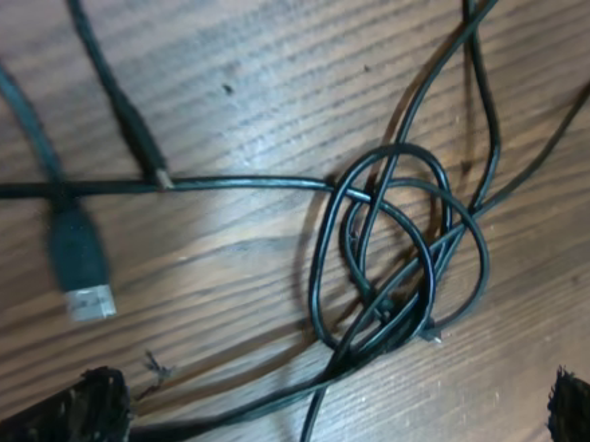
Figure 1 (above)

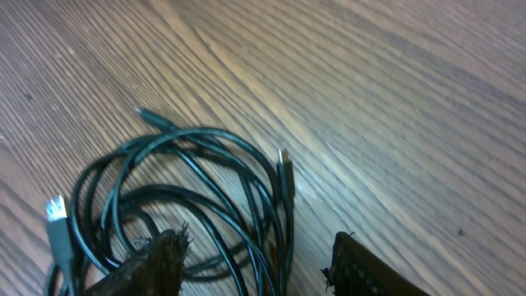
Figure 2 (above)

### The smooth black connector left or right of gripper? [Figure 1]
left

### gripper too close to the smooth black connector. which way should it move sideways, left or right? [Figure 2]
right

